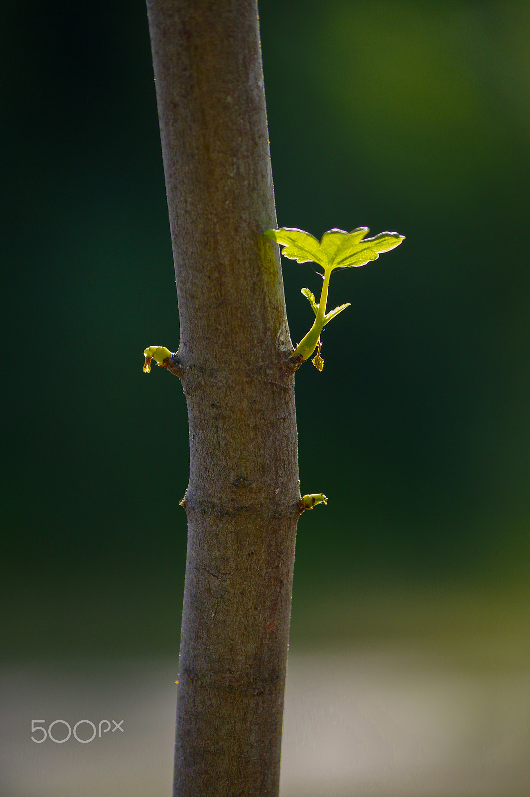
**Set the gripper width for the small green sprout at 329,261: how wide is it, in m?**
0.030 metres.

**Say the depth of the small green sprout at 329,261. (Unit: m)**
0.268 metres.

